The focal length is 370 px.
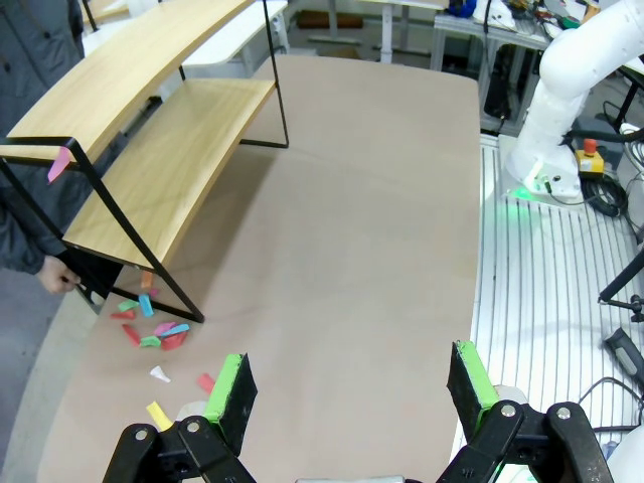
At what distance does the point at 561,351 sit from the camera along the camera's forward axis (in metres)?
0.601

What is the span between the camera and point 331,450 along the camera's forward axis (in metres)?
0.424

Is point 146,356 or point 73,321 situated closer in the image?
point 146,356

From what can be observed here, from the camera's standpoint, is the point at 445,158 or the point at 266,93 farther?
the point at 445,158

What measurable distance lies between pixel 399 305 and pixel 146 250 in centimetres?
35.8

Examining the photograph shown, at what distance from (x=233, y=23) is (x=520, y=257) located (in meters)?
1.253

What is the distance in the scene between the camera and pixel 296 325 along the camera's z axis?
0.525 m

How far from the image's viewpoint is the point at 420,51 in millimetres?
2697

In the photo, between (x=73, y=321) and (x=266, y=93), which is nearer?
(x=266, y=93)

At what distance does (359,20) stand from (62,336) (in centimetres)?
332.0

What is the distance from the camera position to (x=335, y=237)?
60.6 cm

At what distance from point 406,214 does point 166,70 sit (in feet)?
1.462

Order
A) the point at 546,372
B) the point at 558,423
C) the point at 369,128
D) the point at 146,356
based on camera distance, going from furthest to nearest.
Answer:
the point at 369,128
the point at 546,372
the point at 146,356
the point at 558,423

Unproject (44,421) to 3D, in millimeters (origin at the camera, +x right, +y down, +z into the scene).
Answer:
(-1258, 775, 1147)

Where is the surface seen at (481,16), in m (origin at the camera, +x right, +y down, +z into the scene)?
(0.778, -1.158, 1.458)

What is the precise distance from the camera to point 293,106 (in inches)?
32.33

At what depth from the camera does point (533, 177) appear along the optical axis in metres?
0.796

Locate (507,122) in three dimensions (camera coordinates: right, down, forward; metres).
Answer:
(1.122, -0.777, 1.983)

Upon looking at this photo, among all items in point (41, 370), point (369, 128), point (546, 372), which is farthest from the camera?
point (41, 370)

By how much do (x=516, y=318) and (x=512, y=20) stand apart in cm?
158.8

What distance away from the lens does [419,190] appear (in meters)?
0.654

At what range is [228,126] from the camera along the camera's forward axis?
1.767 ft

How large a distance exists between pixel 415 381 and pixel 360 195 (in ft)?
1.111
